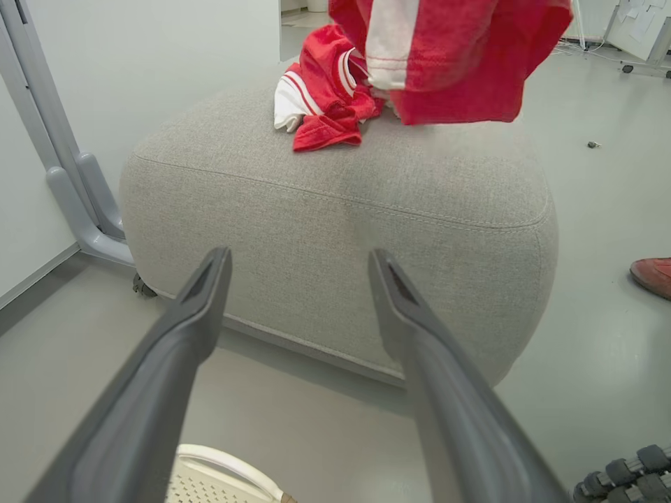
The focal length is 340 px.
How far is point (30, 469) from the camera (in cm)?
43.6
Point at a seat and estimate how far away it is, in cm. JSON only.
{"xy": [330, 230], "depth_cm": 35.5}
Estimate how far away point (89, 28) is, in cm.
61.1
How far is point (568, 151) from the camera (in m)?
1.183
